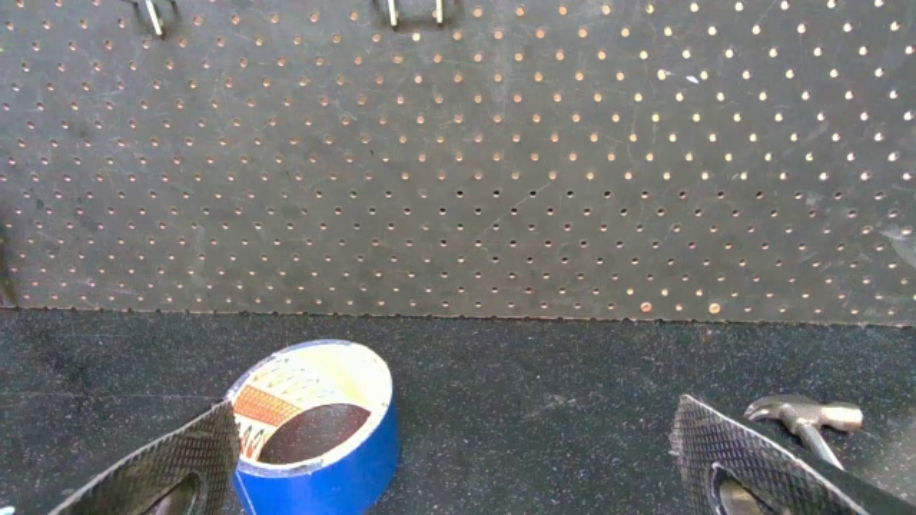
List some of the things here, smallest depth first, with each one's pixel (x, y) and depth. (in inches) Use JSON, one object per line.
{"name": "blue tape roll", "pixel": [347, 479], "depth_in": 8.8}
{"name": "metal hammer", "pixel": [803, 417], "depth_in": 10.4}

